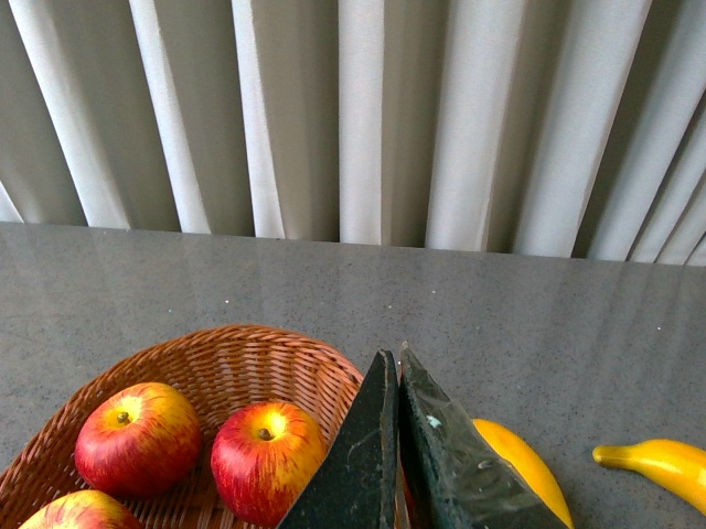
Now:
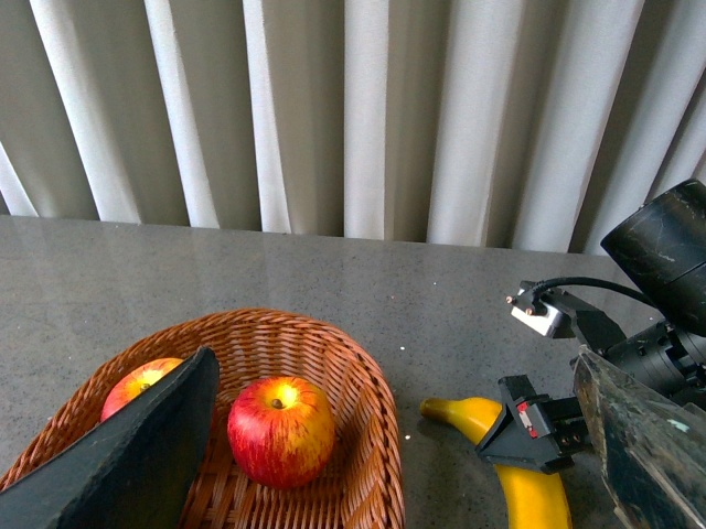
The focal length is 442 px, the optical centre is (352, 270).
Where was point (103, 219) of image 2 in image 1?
[91, 225]
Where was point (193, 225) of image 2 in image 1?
[184, 230]
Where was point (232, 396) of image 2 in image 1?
[220, 418]
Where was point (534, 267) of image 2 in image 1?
[536, 273]
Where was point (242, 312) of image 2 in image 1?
[230, 329]
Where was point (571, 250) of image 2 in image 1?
[575, 255]
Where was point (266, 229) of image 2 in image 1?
[259, 235]
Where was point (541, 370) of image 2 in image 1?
[545, 386]
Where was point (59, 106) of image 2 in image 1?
[42, 108]
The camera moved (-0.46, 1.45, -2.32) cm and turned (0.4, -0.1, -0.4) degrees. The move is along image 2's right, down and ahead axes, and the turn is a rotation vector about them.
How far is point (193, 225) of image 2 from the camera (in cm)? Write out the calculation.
In image 1: (184, 230)
Lens distortion: small
With the camera's turn undone = (184, 230) rotated by (-0.4, 0.1, 0.4) degrees = (185, 232)
Parallax in x = 185 - 193 = -8 px, too small to triangulate
Estimated depth ≈ 73.0 cm
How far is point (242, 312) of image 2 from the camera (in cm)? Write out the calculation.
In image 1: (230, 329)
Lens distortion: small
With the camera's turn undone = (230, 329) rotated by (-0.4, 0.1, 0.4) degrees = (230, 331)
Parallax in y = 331 - 312 = 19 px
Pixels from centre = 331 - 270 = 61 px
Depth = (focal length * move down - pixels from centre * move ahead) / parallax = (442 * 1.45 - 61 * (-2.32)) / 19 = (640.9 - (-141.52)) / 19 = 782.42 / 19 = 41.2 cm
